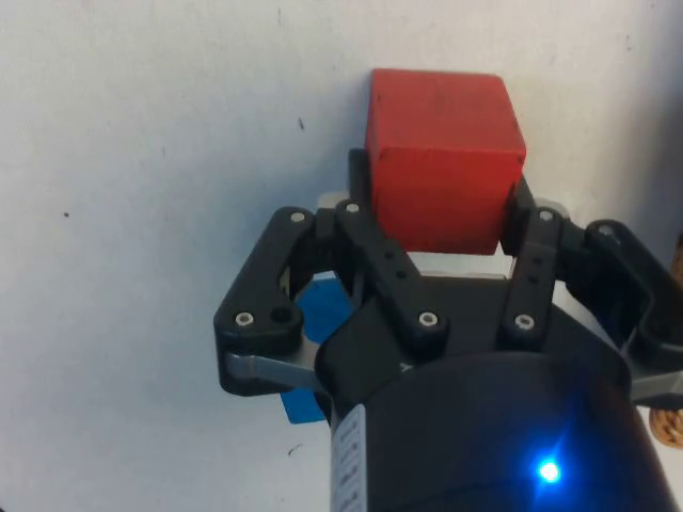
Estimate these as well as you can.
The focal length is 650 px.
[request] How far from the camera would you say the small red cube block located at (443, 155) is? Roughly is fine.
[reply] Roughly 20 centimetres.
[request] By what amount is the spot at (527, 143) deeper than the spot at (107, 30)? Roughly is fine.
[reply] Roughly 4 centimetres.
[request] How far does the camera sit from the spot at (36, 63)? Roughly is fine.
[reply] Roughly 24 centimetres.
